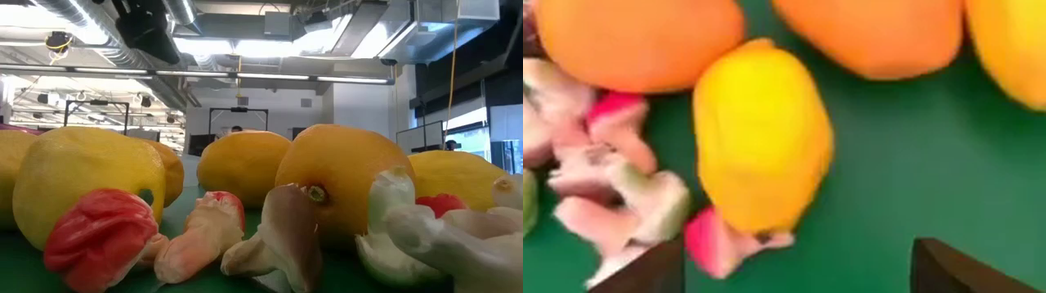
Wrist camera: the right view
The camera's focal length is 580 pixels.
In this image, is the small yellow lemon at x=760, y=136 narrower than 7 centimeters? Write 1 for yes and 0 for no.
1
What's the camera's distance to the small yellow lemon at x=760, y=136 (centimeters)? Just the number.
19.4
How long is it, the small yellow lemon at x=760, y=136 (centimeters)? Just the number.
7.0
